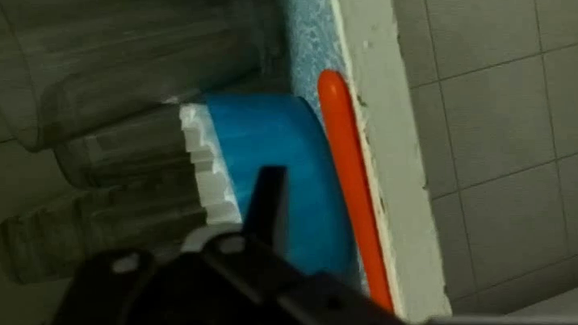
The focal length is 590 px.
Which object lies further away from the lens, point (525, 245) or point (291, 42)?
=> Point (525, 245)
Which object lies further away from the lens, point (460, 24) or point (118, 266)?
=> Point (460, 24)
please estimate depth for point (1, 148)
=> 489 mm
Between point (10, 205) and point (1, 148), how far is it?
=> 46 mm
What's the range from the camera to point (509, 162)?
=> 561 mm
